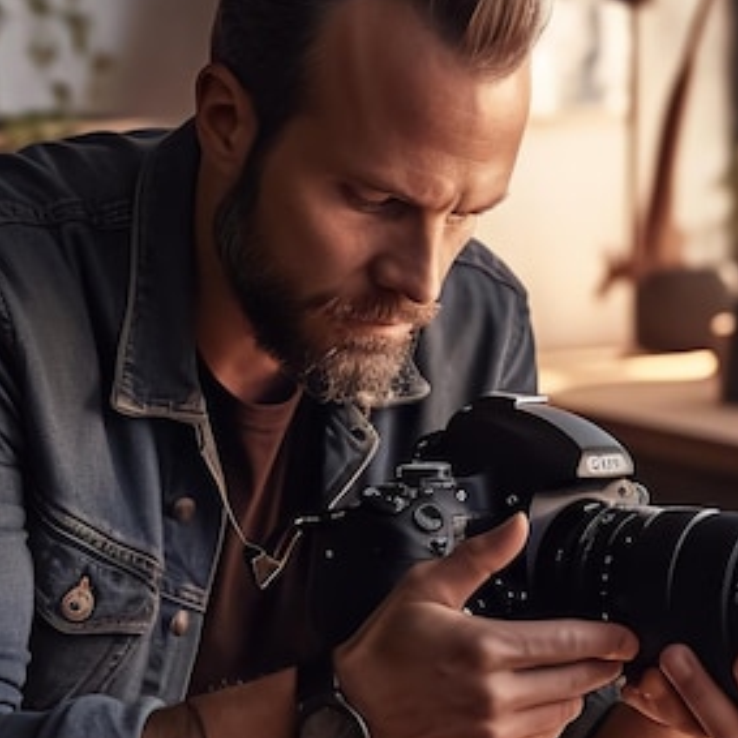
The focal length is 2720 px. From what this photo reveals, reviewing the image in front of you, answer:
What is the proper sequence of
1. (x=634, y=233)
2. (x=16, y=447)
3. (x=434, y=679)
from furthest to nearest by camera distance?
1. (x=634, y=233)
2. (x=16, y=447)
3. (x=434, y=679)

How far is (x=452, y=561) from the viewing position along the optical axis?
143 centimetres

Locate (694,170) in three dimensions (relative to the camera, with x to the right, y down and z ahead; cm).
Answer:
(43, -26, 364)

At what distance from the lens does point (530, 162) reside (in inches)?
141

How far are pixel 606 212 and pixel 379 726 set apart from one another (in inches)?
89.7

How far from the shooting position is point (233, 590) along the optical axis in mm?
1829

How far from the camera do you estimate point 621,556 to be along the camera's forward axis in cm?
146

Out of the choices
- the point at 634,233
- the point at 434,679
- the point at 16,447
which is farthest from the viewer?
the point at 634,233

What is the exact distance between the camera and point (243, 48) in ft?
5.73

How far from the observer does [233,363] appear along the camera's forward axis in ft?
5.95

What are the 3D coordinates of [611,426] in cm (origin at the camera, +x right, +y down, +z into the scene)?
(26, 6, 296)

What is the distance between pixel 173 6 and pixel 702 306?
2.72 ft

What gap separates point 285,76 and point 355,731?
1.52 feet

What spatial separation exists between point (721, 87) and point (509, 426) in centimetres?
217

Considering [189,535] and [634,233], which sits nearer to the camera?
[189,535]

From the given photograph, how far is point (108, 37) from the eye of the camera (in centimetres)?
360

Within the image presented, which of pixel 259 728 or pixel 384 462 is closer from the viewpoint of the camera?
pixel 259 728

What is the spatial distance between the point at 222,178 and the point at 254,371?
0.14 metres

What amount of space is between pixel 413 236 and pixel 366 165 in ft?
0.18

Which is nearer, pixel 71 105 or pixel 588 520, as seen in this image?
pixel 588 520

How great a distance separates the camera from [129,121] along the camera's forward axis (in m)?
3.52

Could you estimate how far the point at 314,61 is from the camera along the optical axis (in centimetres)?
170

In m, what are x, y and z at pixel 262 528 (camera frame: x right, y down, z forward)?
(-0.07, 0.11, 1.85)
